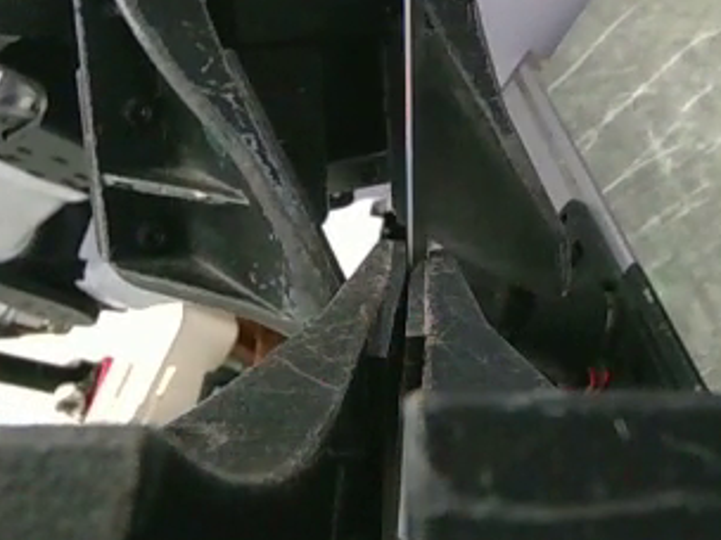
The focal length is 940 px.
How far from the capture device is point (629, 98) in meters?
0.609

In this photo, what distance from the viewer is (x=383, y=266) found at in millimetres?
134

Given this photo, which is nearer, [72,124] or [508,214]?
[508,214]

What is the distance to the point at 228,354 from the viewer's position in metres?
0.877

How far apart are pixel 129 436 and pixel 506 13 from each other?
28.82 inches

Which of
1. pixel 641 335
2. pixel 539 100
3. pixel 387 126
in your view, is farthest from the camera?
pixel 539 100

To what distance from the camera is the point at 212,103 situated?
19.1 cm

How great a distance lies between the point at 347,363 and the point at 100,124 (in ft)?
0.455

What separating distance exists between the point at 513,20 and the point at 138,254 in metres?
0.568

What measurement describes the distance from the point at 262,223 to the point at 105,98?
0.050 metres

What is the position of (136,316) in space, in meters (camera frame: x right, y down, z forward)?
(-0.220, 0.043, 0.963)

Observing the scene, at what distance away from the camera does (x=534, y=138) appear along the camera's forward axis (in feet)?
2.302

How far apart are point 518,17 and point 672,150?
9.09 inches

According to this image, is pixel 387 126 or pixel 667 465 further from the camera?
pixel 387 126

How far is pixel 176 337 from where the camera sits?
0.842 metres

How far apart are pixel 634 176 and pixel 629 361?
13.1cm

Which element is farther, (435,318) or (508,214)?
(508,214)

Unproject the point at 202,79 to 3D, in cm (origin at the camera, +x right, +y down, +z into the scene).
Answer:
(-3.2, -4.0, 19.3)

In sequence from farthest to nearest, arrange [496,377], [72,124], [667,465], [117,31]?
[72,124], [117,31], [496,377], [667,465]

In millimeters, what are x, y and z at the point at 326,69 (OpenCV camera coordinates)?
(-9, -52, 239)

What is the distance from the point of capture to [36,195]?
1.513ft

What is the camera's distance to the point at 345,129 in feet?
0.817

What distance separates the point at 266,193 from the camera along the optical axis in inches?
7.29
